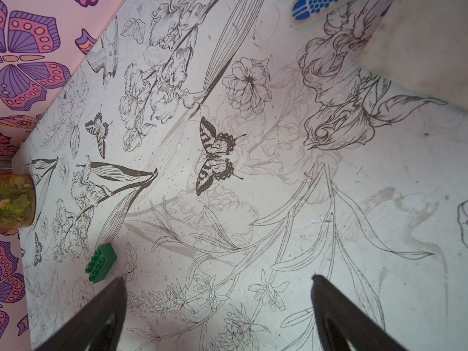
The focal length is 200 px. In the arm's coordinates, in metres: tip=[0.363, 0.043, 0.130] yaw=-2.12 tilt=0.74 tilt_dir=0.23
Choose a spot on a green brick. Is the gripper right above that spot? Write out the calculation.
Green brick: pixel (103, 260)
Going straight down, the gripper lands at: (285, 233)
Offset right in the picture ≈ -0.294 m
Offset up in the picture ≈ -0.078 m
Picture right, in the arm's axes = (cos(yaw), sin(yaw)) = (cos(-2.12), sin(-2.12)) = (-0.522, -0.853)
Picture up, in the arm's axes = (-sin(yaw), cos(yaw)) = (0.853, -0.522)
Move = offset right * picture right + offset up * picture up = -0.294 * (-0.522, -0.853) + (-0.078) * (0.853, -0.522) = (0.087, 0.291) m
Target = tip + move = (0.363, 0.043) + (0.087, 0.291) = (0.450, 0.334) m
Distance to move = sqrt(0.087^2 + 0.291^2) = 0.304 m
Lined up (within 0.02 m)? 0.304 >= 0.02, so no
